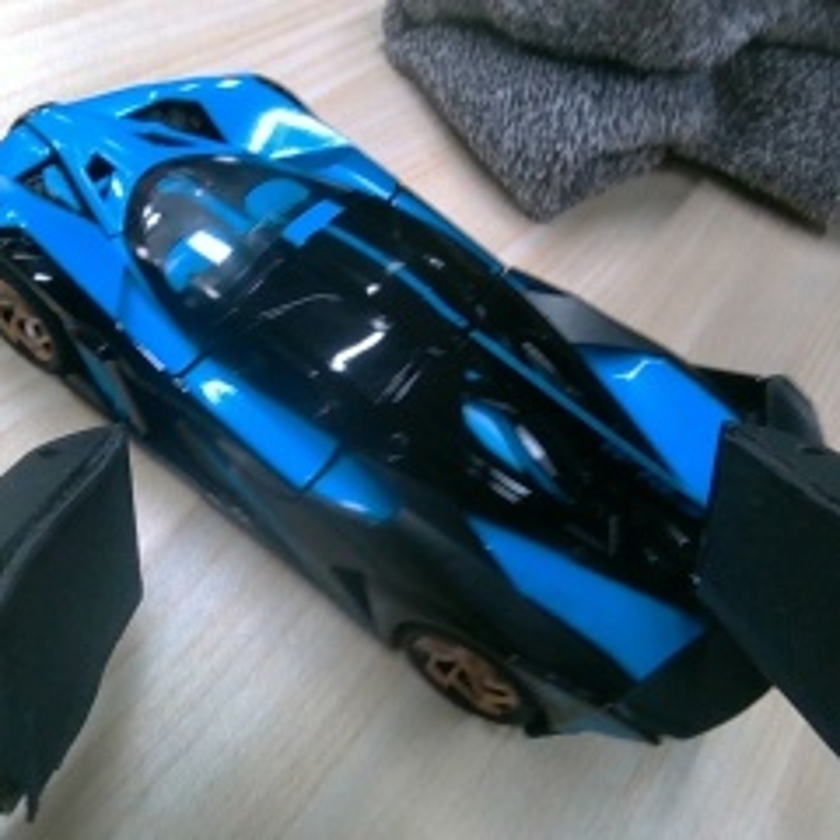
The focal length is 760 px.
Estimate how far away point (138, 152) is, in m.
0.12
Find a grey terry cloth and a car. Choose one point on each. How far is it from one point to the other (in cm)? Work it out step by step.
Grey terry cloth: pixel (785, 117), depth ≈ 18.8 cm
Car: pixel (453, 439), depth ≈ 9.7 cm
Difference across the image ≈ 12.4 cm
Depth difference = 18.8 − 9.7 = 9.1 cm
Total distance = √(difference across the image² + depth difference²) = √(12.4² + 9.1²) = 15.4 cm
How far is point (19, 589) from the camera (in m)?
0.07
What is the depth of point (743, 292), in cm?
18.7
